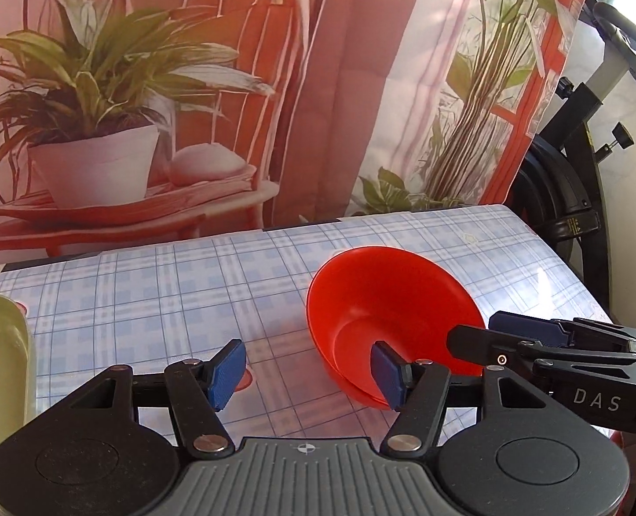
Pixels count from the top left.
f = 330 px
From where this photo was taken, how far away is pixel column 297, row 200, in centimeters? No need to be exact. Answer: 45 centimeters
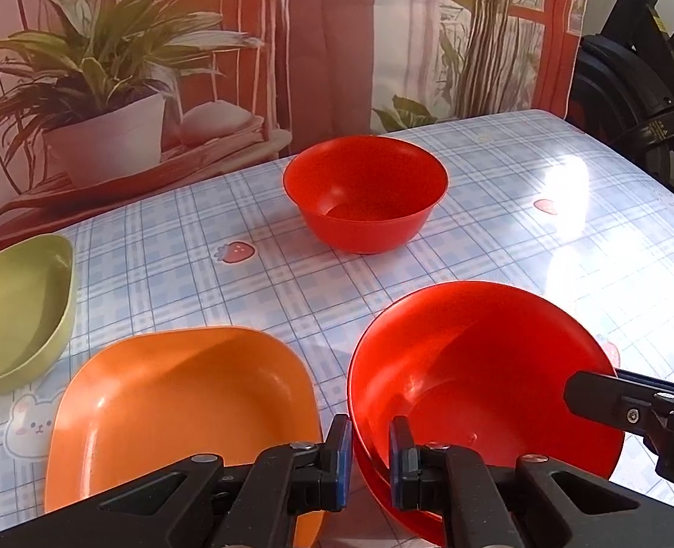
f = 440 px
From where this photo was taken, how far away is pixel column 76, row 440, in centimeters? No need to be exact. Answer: 20 centimeters
